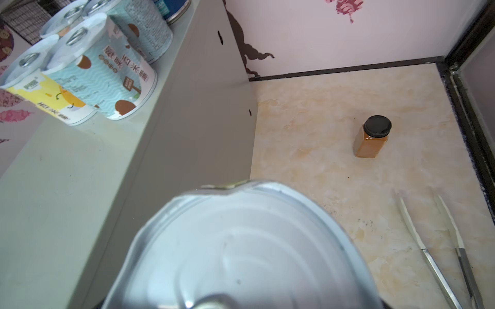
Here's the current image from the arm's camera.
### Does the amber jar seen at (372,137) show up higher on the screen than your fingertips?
Yes.

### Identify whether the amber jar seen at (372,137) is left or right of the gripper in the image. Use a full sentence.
To center on the amber jar seen at (372,137), the arm must translate right.

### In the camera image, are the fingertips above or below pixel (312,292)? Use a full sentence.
In the camera image, the fingertips are above pixel (312,292).

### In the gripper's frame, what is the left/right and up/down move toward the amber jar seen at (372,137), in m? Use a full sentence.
The sideways and vertical offset from the gripper's axis to the amber jar seen at (372,137) is 0.269 m to the right and 0.055 m down.

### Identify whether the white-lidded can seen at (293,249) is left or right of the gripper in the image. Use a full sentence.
To center on the white-lidded can seen at (293,249), the arm must translate right.

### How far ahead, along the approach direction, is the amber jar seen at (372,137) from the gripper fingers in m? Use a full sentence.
Moving straight along its axis, the tool tip reaches the level of the amber jar seen at (372,137) after 0.254 m.

